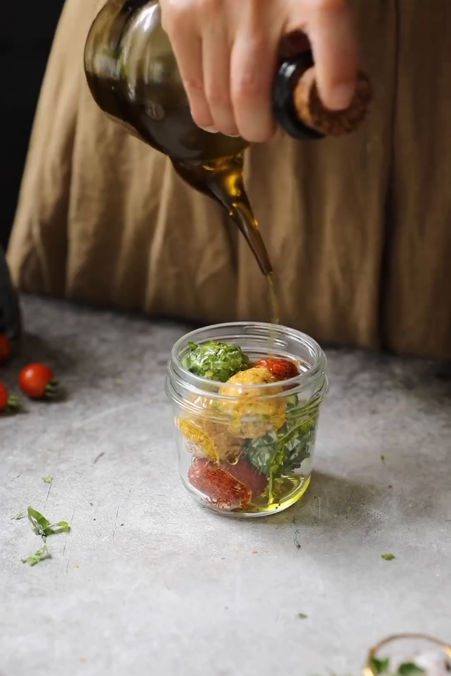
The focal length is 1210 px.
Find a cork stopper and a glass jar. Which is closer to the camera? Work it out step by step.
Cork stopper: pixel (326, 116), depth ~ 56.2 cm
Glass jar: pixel (248, 420), depth ~ 64.7 cm
Depths: 56.2 < 64.7
Answer: cork stopper
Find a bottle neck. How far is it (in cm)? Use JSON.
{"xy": [287, 97], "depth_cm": 56.6}
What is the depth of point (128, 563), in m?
0.640
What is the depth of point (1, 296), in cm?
85.4
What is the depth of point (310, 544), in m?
0.654
